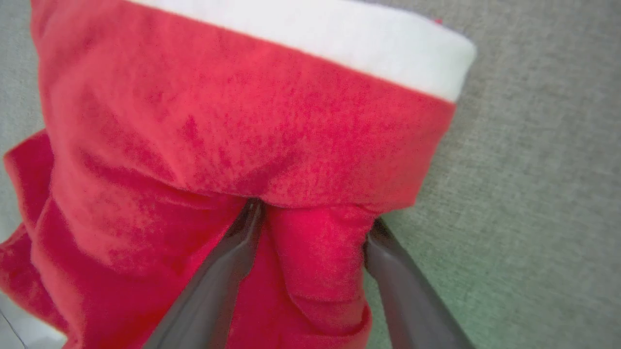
Distance of the point at (577, 94) from the lens?
1) 1.8 cm
2) 6.6 cm
3) 3.4 cm
4) 12.6 cm
2) 6.6 cm
